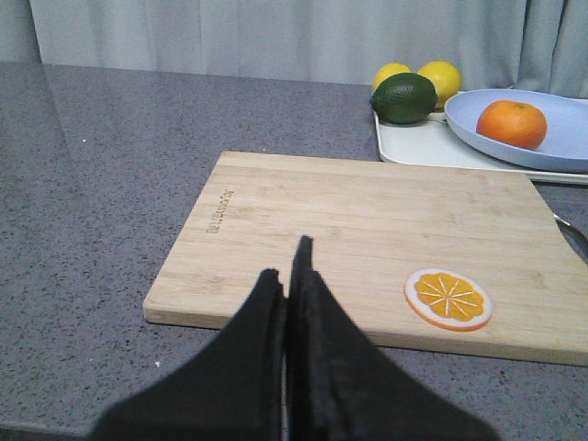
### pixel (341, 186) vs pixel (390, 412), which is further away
pixel (341, 186)

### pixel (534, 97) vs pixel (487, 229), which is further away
pixel (534, 97)

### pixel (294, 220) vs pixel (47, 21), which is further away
pixel (47, 21)

